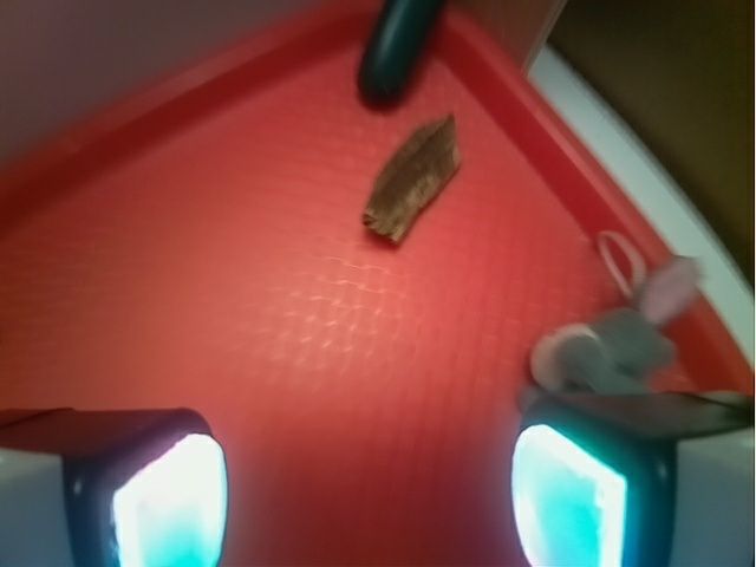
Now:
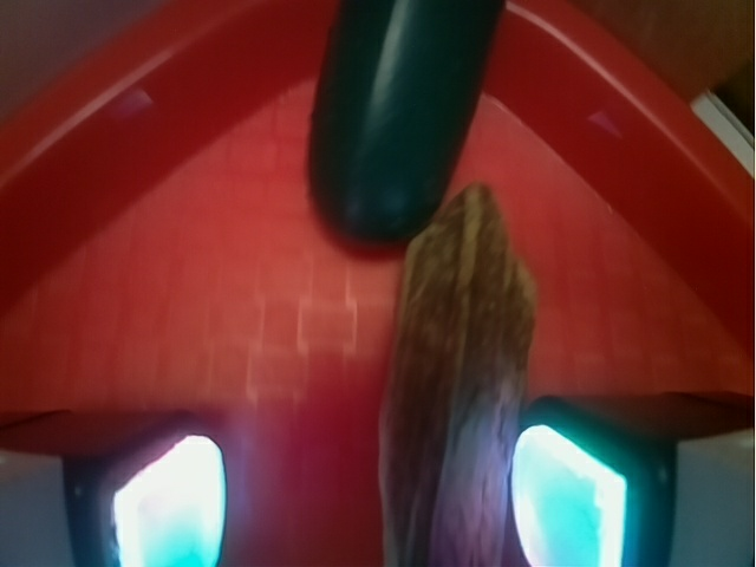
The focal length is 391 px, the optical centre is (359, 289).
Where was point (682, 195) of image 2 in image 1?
[533, 125]
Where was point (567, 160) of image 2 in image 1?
[492, 113]
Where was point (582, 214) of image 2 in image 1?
[494, 136]
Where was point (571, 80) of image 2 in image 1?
[491, 77]
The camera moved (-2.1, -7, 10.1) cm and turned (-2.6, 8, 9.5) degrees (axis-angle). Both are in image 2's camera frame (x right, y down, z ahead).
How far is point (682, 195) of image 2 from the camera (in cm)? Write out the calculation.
Match in image 1: (533, 125)
Lens distortion: too large to triangulate
Depth ≈ 6.7 cm
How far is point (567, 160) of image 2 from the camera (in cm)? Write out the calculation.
Match in image 1: (492, 113)
Lens distortion: small
Corrected for the turn = (492, 113) rotated by (2.6, -8, -9.5) degrees = (404, 82)
Disparity in x = 404 - 567 = -163 px
Pixels from centre = 404 - 359 = 45 px
Depth = (focal length × move right - pixels from centre × move ahead) / disparity = (391 × (-2.1) - 45 × 10.1) / (-163) = (-821.1 - 454.5) / (-163) = -1275.6 / (-163) = 7.8 cm
